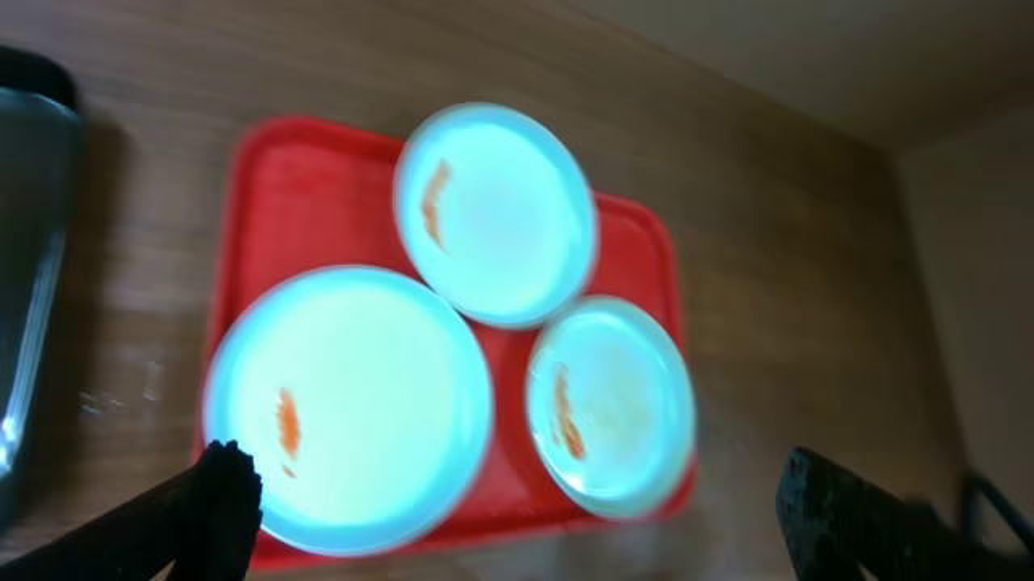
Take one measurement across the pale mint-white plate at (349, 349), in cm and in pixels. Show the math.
Real size ≈ 18.8 cm
Edge pixels: (277, 288), (429, 528)
Size in pixels = √((429 - 277)² + (528 - 288)²) = 284 px
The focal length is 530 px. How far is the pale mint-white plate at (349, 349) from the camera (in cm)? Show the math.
Distance from the camera = focal length × real size / size in pixels = 530 × 18.8 / 284 = 35.1 cm
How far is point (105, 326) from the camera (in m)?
0.301
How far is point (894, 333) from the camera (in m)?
0.773
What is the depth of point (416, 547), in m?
0.354
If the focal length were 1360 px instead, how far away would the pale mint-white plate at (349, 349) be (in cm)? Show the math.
Distance from the camera = focal length × real size / size in pixels = 1360 × 18.8 / 284 = 90.0 cm
